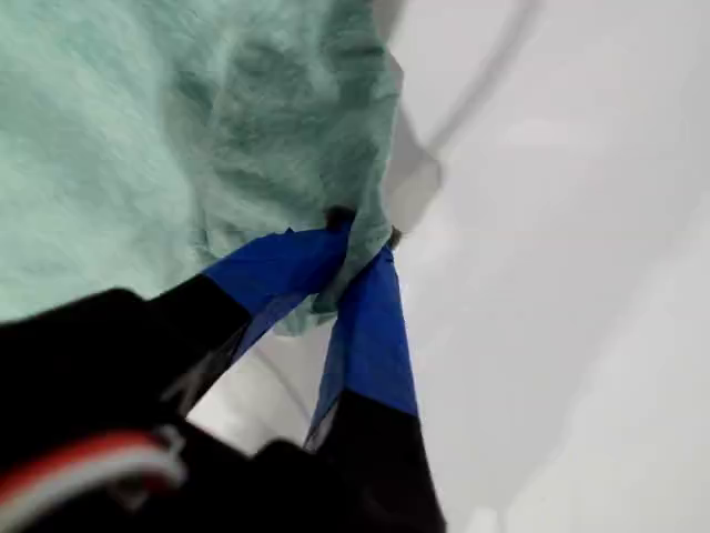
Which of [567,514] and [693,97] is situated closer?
[693,97]

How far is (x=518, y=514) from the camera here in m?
0.311

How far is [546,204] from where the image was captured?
216mm

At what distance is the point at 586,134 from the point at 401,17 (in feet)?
0.261

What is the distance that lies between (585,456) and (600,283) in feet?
0.340

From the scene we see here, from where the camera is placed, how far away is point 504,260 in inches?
9.13

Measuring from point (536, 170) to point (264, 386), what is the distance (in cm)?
18.4

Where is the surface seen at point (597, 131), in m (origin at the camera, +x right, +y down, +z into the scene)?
(0.089, -0.049, 0.199)

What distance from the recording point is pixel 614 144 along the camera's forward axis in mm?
200

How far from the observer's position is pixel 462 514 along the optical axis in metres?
0.321

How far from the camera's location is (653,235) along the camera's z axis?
214mm

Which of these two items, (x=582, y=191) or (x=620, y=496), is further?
(x=620, y=496)

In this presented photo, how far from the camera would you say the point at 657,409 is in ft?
0.838

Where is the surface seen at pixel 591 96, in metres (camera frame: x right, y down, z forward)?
(0.085, -0.060, 0.194)

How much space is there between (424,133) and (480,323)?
0.305 feet

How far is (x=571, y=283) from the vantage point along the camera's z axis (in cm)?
23.2

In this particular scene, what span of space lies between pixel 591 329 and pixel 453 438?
0.097 metres

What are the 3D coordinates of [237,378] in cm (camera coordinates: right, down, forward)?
(-6.4, 6.2, 30.5)

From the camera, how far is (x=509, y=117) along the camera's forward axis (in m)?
0.203

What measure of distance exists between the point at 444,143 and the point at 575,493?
0.672 ft
